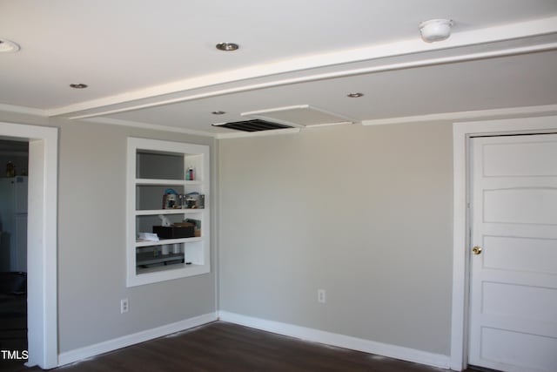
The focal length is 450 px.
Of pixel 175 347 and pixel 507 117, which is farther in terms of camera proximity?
pixel 175 347

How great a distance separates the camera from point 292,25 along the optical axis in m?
1.82

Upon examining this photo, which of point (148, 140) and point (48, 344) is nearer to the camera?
point (48, 344)

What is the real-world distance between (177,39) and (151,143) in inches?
98.6

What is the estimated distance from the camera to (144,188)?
246 inches

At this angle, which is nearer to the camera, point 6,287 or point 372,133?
point 372,133

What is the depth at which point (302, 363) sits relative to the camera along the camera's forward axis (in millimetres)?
3781

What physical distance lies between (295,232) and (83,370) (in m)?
2.21

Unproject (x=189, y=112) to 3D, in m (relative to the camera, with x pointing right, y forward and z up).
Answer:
(-0.73, 3.65, 0.60)

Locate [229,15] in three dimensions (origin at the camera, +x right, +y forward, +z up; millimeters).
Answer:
(-190, 1719, 658)

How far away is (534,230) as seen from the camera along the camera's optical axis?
3.45 meters

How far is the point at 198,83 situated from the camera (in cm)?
262

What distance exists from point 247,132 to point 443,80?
2.54 m

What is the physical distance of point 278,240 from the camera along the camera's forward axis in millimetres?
4602

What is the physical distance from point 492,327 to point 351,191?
5.29 feet

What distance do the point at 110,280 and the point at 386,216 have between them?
256 cm

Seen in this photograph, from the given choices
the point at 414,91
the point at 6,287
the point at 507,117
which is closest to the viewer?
the point at 414,91

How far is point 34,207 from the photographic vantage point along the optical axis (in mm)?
3701

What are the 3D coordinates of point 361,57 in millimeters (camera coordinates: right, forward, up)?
(393, 2109, 605)

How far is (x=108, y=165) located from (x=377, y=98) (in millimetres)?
2457

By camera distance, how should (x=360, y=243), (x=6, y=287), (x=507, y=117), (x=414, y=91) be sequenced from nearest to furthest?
(x=414, y=91)
(x=507, y=117)
(x=360, y=243)
(x=6, y=287)

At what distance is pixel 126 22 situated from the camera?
5.84ft

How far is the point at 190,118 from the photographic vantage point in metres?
3.91
